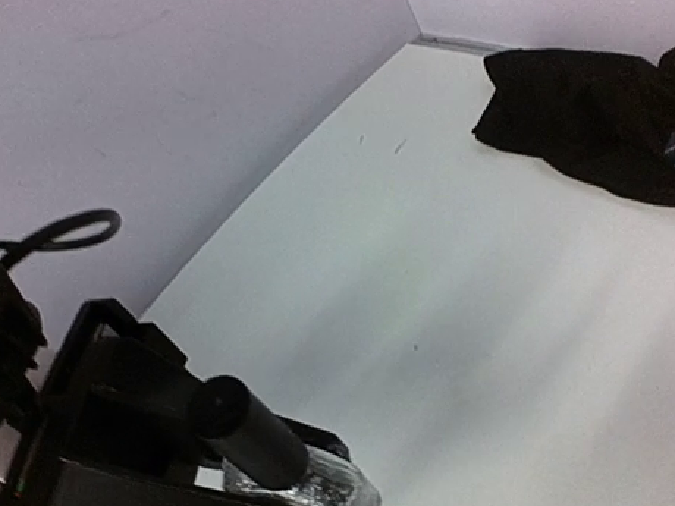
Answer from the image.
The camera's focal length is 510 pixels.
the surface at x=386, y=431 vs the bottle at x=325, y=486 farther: surface at x=386, y=431
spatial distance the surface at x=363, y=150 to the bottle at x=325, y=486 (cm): 53.1
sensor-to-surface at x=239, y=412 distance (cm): 10.2
